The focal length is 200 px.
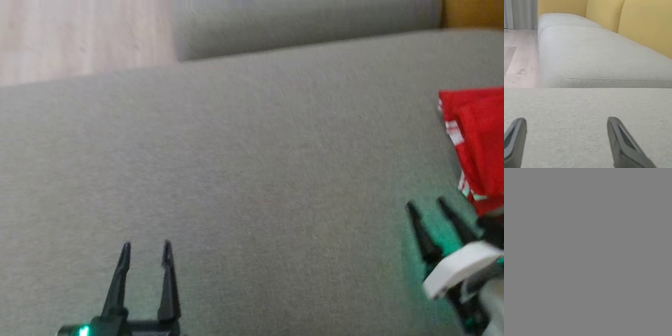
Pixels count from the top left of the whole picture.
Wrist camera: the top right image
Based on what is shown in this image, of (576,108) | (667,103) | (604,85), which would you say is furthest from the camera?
(604,85)

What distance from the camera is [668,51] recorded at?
1.04m

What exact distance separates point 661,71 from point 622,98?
0.37 m

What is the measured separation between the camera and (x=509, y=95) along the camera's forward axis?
37.4cm

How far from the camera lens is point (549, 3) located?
8.694 ft

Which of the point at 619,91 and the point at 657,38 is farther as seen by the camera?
the point at 657,38

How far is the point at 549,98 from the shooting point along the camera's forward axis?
14.90 inches

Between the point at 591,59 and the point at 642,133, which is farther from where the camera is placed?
the point at 591,59

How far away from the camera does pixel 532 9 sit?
337.2cm

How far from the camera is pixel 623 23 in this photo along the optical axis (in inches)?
63.80

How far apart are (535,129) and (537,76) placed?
1.29 m

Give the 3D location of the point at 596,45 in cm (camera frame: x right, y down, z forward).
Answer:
(3.4, -16.8, 91.7)

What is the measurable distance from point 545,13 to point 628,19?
4.852 ft

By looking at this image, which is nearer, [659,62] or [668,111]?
[668,111]

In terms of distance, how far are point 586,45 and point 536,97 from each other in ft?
1.89

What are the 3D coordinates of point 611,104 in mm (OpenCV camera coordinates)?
(43, 38, 376)

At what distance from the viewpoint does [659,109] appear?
37.7 centimetres

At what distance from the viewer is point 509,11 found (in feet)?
10.68

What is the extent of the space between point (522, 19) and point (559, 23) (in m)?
1.97

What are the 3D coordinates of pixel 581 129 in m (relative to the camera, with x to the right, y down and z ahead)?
(-0.009, 0.065, 0.285)

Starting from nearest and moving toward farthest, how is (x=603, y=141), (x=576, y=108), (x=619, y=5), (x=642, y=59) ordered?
(x=603, y=141) → (x=576, y=108) → (x=642, y=59) → (x=619, y=5)

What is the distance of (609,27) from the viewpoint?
1816mm

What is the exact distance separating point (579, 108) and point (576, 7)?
256.2 cm
